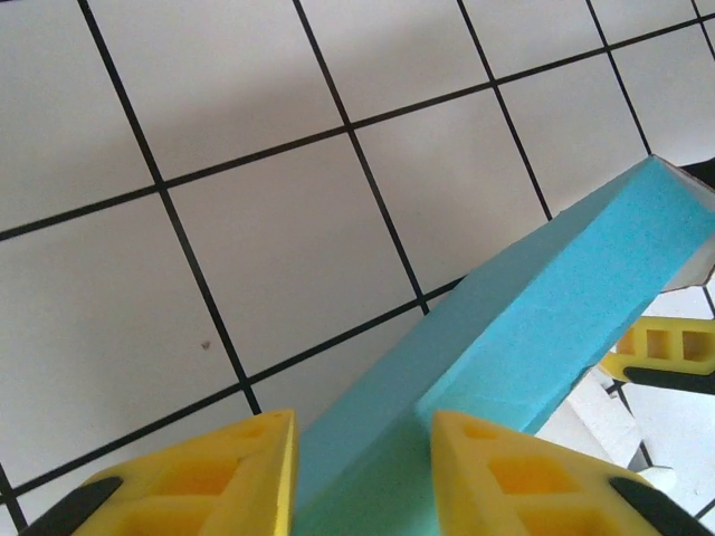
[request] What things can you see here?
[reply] White tiles, dark grid lines, a long blue-green object, yellow gripper fingers, a yellow and black piece, white pieces
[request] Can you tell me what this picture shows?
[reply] A close view from a gripper with yellow fingers shows a long blue-green object lying across a white tiled surface with dark grid lines, with another yellow piece at the right.
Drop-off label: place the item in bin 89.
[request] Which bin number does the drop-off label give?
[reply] The label gives bin 89.
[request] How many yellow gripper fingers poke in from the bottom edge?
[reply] Two yellow gripper fingers poke in from the bottom edge.
[request] Which sits in front relative to the camera, the surface at (35, 458) or the point seen at (559, 302)? Answer in JSON.
[reply] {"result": "point seen at (559, 302)"}
